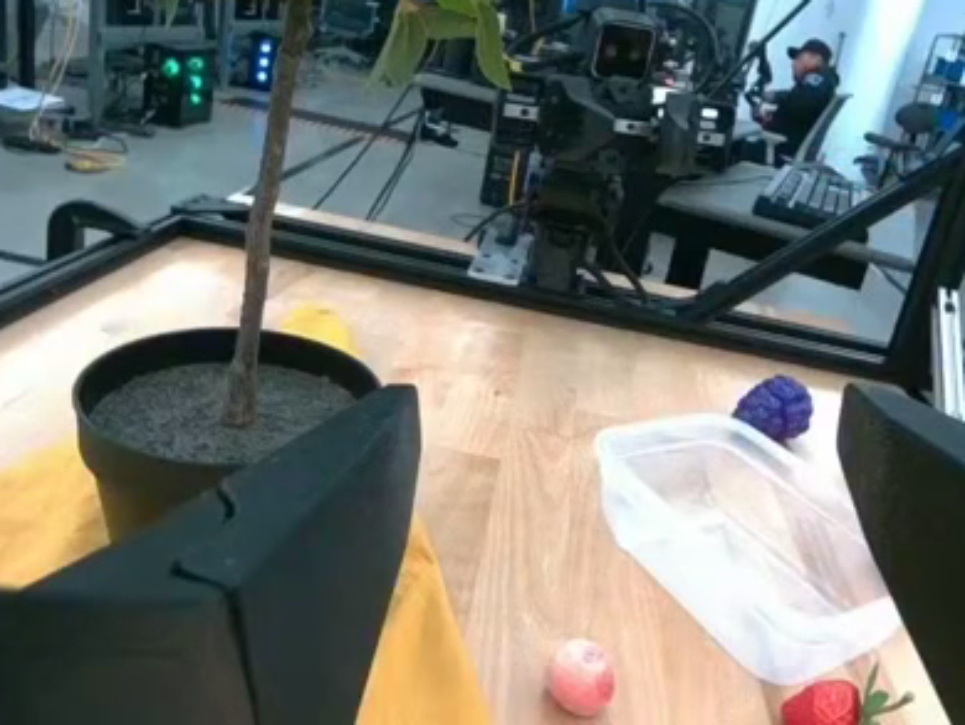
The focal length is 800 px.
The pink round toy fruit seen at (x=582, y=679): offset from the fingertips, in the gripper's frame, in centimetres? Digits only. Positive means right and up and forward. [-0.3, -20.9, 15.9]
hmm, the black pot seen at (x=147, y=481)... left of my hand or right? left
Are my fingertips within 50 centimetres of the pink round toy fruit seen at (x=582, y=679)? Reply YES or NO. YES.
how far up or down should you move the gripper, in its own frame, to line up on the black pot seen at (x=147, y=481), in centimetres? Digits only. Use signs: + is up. -10.5
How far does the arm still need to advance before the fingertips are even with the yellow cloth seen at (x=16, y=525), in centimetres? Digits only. 20.3
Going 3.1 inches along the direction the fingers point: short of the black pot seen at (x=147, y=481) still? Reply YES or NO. YES.
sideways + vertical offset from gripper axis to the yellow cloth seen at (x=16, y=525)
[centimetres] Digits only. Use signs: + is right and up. [-25.8, -16.8]
